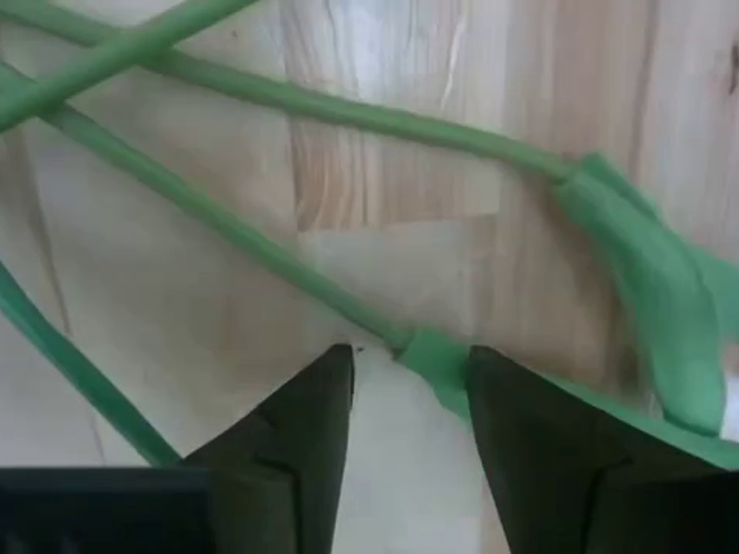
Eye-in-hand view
Q1. Give me the depth of the green stem at (244, 236). Tell me briefly.
A1. Around 87 millimeters.

Q2. distance from pixel (516, 145) to the green stem at (244, 236)? Tell me briefly.
A2. Straight line: 54 millimeters.

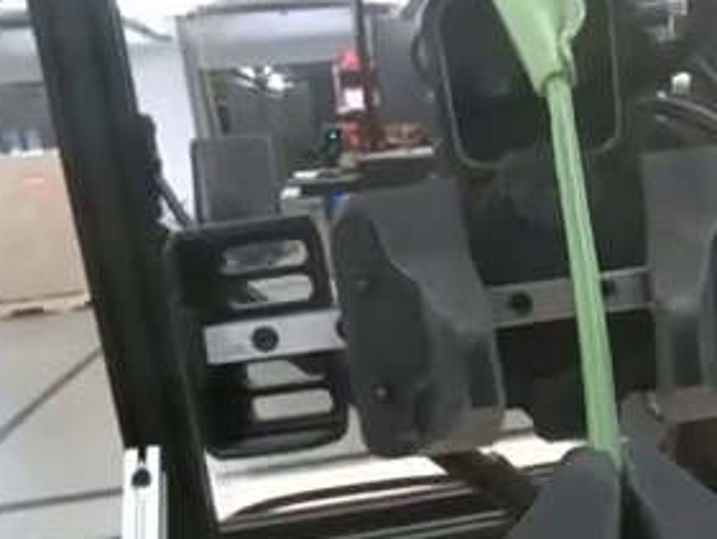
Q3. Give me the depth of pixel (88, 484). Tell me briefly.
A3. Around 2993 millimeters.

Q4. distance from pixel (88, 484) to pixel (669, 491)? Tell me briefly.
A4. Straight line: 3135 millimeters.

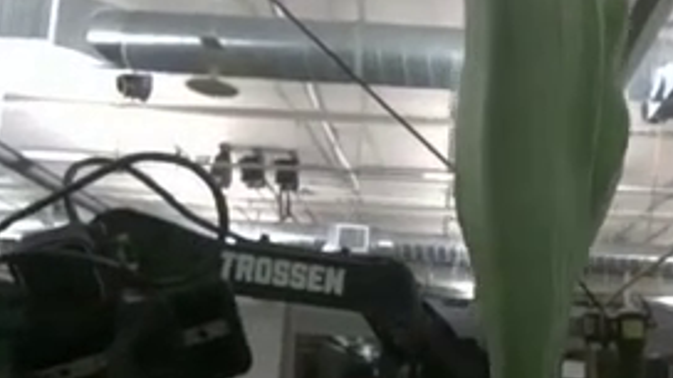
Q5. Give me the depth of pixel (283, 295). Tell me briefly.
A5. Around 582 millimeters.

Q6. distance from the stem at (510, 203) to pixel (671, 105)? Tell me briefly.
A6. Straight line: 3911 millimeters.

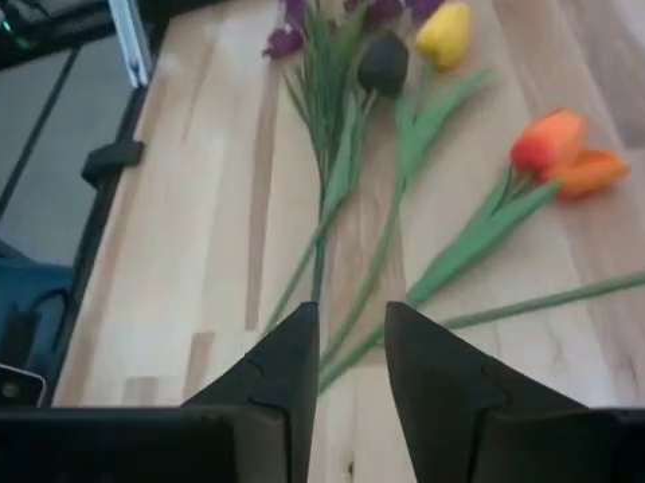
Q7. Give me the depth of the yellow tulip at (444, 32). Tell me briefly.
A7. Around 305 millimeters.

Q8. distance from pixel (32, 176) to the dark maroon tulip at (386, 61)? Tell me briefly.
A8. Straight line: 2010 millimeters.

